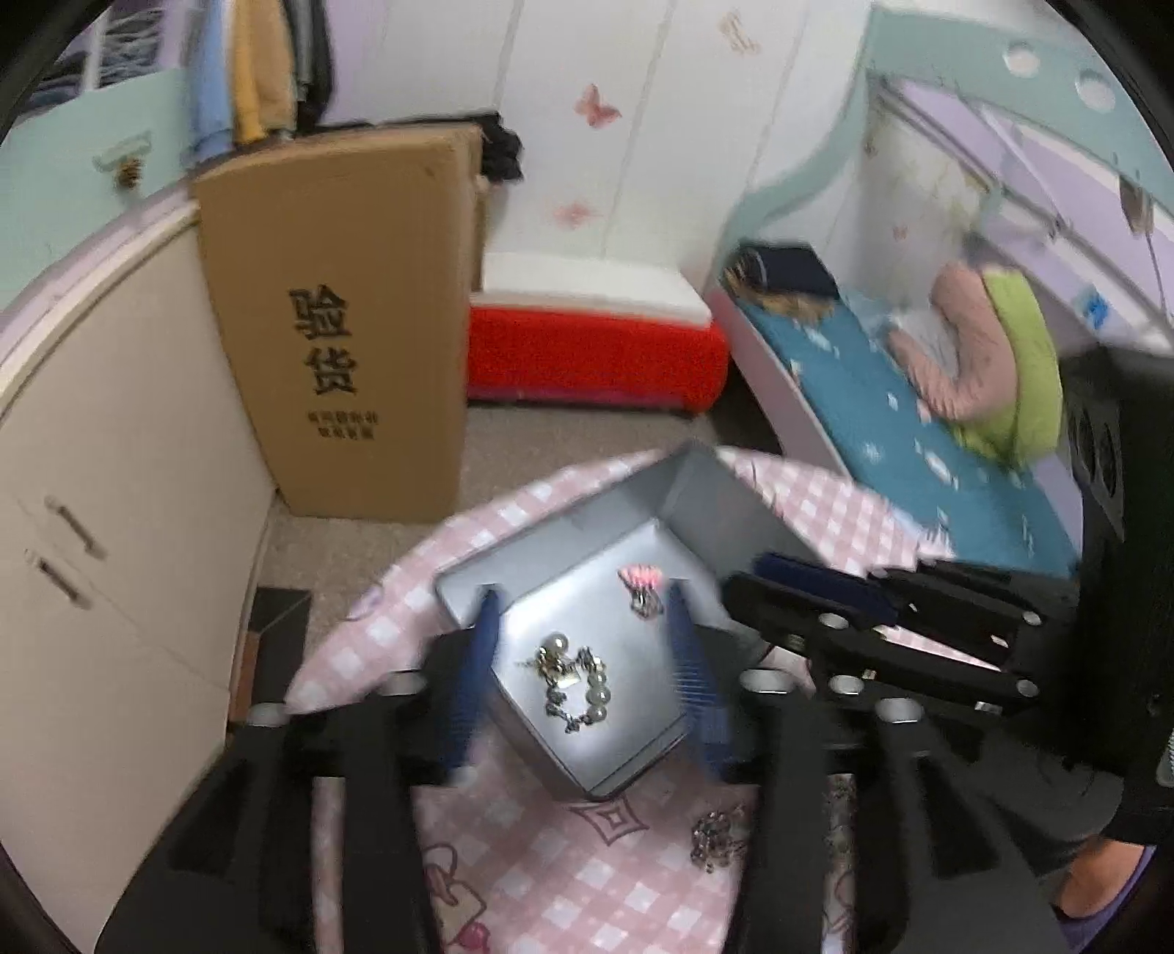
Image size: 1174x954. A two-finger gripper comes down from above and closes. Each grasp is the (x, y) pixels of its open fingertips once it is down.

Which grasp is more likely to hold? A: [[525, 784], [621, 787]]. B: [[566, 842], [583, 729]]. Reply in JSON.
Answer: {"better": "B", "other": "finger_hits_object"}

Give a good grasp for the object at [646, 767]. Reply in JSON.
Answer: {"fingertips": [[564, 830], [583, 743]]}

